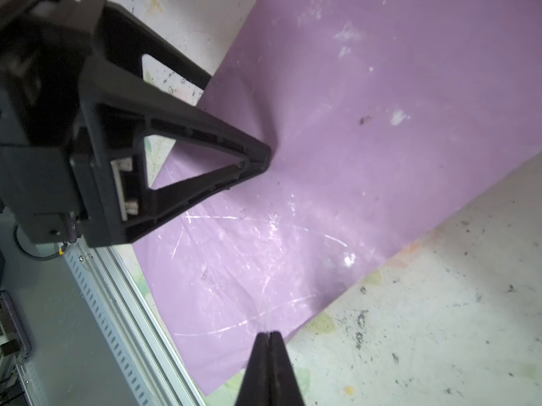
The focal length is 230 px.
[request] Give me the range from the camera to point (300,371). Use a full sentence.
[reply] In camera coordinates, point (300,371) has a depth of 202 millimeters.
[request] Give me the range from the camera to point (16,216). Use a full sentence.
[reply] In camera coordinates, point (16,216) has a depth of 77 millimeters.
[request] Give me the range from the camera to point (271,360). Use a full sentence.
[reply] In camera coordinates, point (271,360) has a depth of 73 millimeters.
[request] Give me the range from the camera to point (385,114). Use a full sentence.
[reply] In camera coordinates, point (385,114) has a depth of 94 millimeters.
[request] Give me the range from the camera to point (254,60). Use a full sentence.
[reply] In camera coordinates, point (254,60) has a depth of 124 millimeters.
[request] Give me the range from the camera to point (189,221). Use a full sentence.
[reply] In camera coordinates, point (189,221) has a depth of 150 millimeters.
